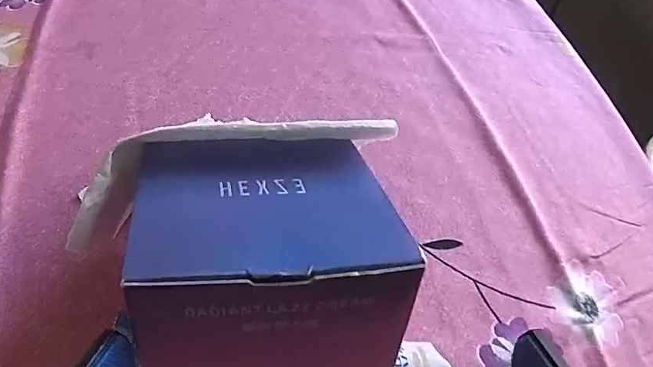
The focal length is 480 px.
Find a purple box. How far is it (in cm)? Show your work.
Pixel: (271, 266)
Opposite edges: (122, 276), (423, 263)
Size in pixels = √((423 - 122)² + (276 - 263)²) = 301 px
Real size ≈ 7.4 cm
Distance = focal length × real size / size in pixels = 480 × 7.4 / 301 = 11.8 cm
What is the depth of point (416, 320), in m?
0.194
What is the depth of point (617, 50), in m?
0.671
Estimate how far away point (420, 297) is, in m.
0.201
